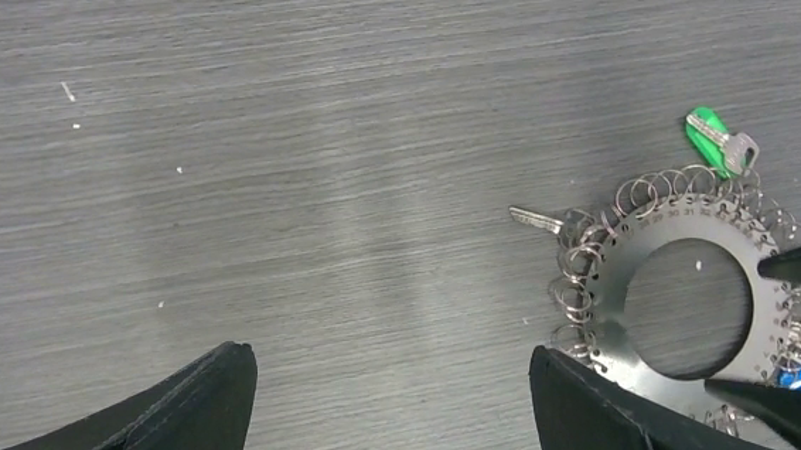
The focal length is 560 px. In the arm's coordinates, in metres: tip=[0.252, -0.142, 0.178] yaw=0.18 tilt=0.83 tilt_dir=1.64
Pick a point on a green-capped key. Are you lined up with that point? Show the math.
Green-capped key: pixel (732, 154)
Spot straight below the gripper: (359, 304)
Offset right in the image: about 0.221 m
Offset up in the image: about 0.089 m
Image right, in the arm's axes = (cos(yaw), sin(yaw)) = (cos(0.18), sin(0.18)) = (0.984, 0.179)
Image up, in the arm's axes = (-sin(yaw), cos(yaw)) = (-0.179, 0.984)
Move = offset right * image right + offset up * image up = 0.221 * (0.984, 0.179) + 0.089 * (-0.179, 0.984) = (0.202, 0.127) m
Target = tip + move = (0.252, -0.142) + (0.202, 0.127) = (0.454, -0.015) m
Length of the move = sqrt(0.202^2 + 0.127^2) = 0.239 m
Lined up (within 0.02 m)? 0.239 >= 0.02, so no
